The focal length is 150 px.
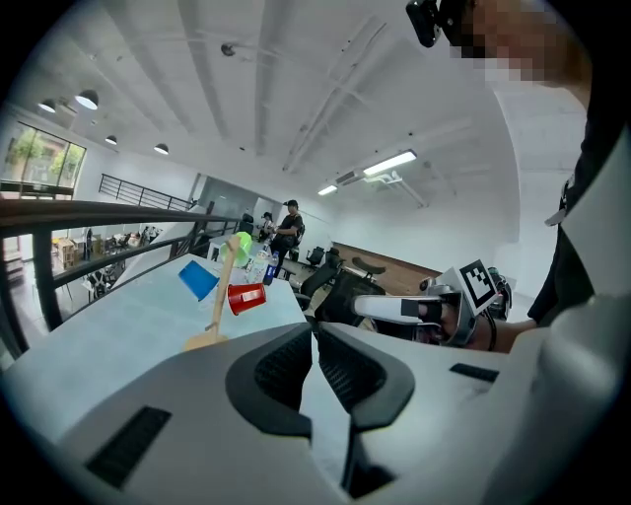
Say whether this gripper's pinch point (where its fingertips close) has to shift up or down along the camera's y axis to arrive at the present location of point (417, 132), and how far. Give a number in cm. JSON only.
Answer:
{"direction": "up", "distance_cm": 208.0}

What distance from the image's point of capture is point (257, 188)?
5.25 m

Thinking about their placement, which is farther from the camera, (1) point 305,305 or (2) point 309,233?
(2) point 309,233

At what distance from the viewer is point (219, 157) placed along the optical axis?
4475 mm

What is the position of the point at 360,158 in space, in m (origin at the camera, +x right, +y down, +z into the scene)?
(1.191, -2.314, 3.398)

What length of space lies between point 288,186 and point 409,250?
4717mm

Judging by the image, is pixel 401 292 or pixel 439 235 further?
pixel 401 292

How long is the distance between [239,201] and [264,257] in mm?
5317

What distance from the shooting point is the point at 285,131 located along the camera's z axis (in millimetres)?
3414

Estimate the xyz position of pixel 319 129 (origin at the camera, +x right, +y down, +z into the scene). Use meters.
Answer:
(0.136, -2.581, 2.742)

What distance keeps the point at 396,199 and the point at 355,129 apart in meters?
2.29

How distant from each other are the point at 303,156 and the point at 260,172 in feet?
6.13

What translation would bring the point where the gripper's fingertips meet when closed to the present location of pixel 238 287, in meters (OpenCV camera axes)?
(-0.180, 0.035, 0.204)

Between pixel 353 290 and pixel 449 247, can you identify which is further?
pixel 449 247

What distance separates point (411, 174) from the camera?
2.80 m

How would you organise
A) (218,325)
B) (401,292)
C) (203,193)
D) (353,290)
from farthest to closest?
(203,193), (401,292), (353,290), (218,325)

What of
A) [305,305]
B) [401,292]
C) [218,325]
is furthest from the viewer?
[401,292]

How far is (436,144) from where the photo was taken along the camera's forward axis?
1788mm

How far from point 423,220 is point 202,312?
4.07 m

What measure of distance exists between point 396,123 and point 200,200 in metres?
6.38

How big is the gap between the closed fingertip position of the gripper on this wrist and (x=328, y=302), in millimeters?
1462

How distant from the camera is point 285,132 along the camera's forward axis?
3.47 metres

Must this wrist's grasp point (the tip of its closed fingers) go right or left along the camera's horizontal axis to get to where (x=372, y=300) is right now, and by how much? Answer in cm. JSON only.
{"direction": "right", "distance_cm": 5.6}

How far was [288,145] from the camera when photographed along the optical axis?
4.06m

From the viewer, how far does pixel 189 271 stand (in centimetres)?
27.2

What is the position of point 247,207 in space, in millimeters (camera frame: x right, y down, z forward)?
(-2507, -1575, 5351)

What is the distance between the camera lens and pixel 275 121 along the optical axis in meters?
3.09
